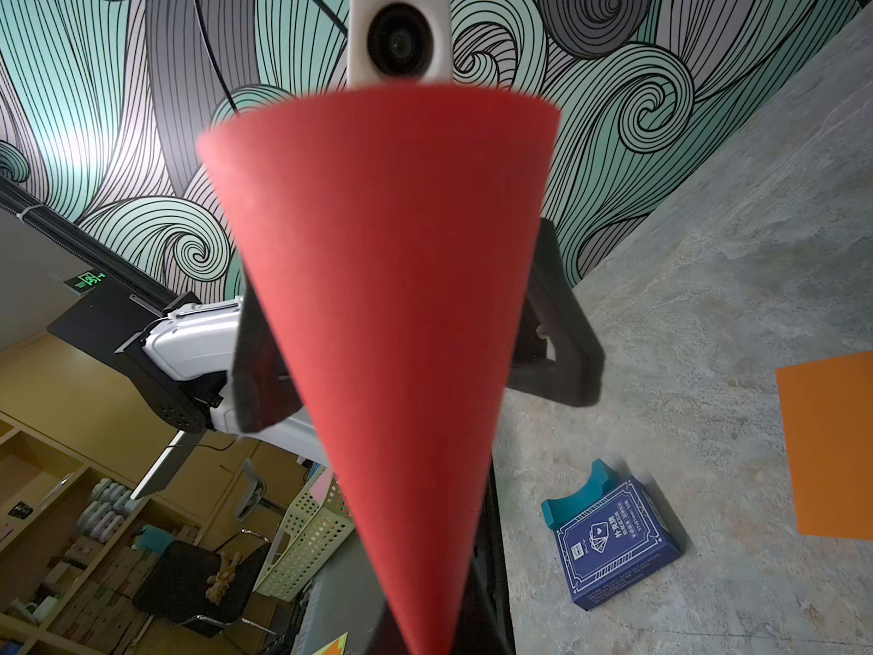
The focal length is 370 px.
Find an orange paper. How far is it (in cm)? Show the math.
Position in the image: (860, 403)
Endpoints: (859, 353), (859, 539)
Apparent size = 539 - 353 = 186 px
Actual size ≈ 11.3 cm
Depth = focal length × actual size / apparent size = 370 × 11.3 / 186 = 22.5 cm
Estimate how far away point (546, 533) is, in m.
0.376
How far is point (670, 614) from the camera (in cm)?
25.3
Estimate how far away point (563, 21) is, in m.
0.509
